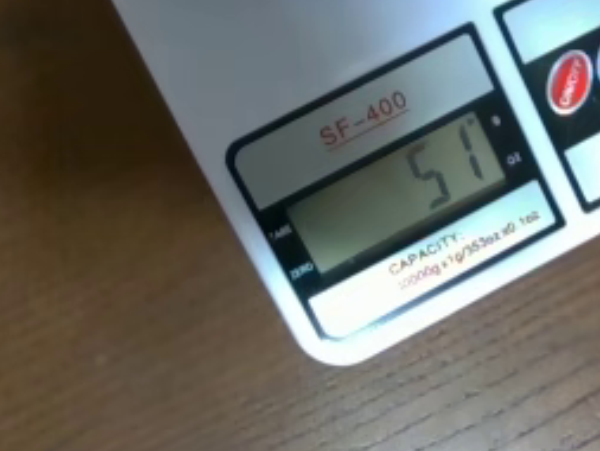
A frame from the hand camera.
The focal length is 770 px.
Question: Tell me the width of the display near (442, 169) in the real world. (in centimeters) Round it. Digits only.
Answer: 2

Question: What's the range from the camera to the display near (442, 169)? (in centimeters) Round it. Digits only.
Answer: 19

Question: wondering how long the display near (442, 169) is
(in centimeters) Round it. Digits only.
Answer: 5

